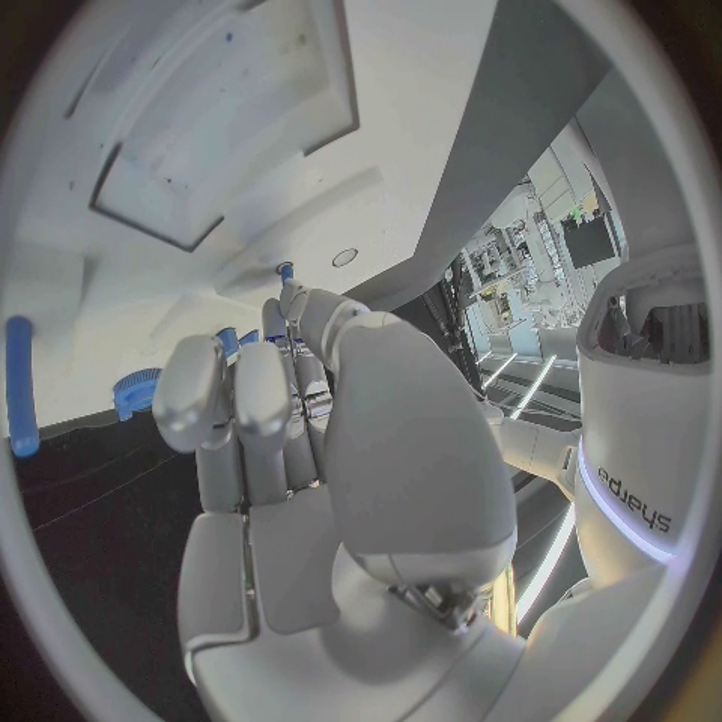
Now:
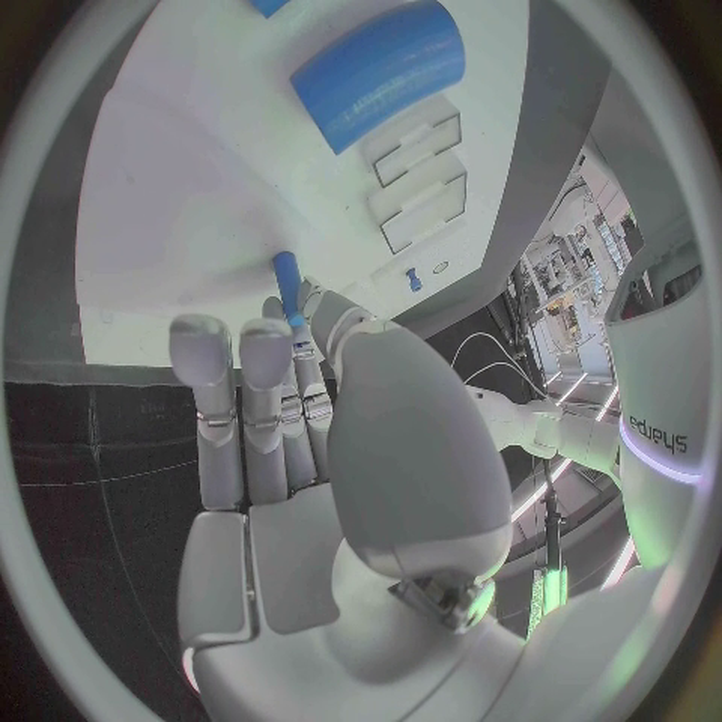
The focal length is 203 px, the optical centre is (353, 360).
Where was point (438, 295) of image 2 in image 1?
[354, 291]
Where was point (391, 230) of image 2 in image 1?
[140, 206]
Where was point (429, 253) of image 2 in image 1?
[314, 235]
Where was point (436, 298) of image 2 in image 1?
[352, 294]
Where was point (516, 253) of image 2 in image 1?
[461, 240]
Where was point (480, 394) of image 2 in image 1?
hidden
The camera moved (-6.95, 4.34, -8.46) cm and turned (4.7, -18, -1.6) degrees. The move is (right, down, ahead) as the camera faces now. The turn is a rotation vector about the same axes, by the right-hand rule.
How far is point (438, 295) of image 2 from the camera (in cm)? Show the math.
Same point in image 1: (354, 291)
Lens distortion: too large to triangulate
Depth by eye ≈ 35.2 cm
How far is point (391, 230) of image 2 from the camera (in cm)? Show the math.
Same point in image 1: (140, 206)
Lens distortion: too large to triangulate
Depth by eye ≈ 13.2 cm
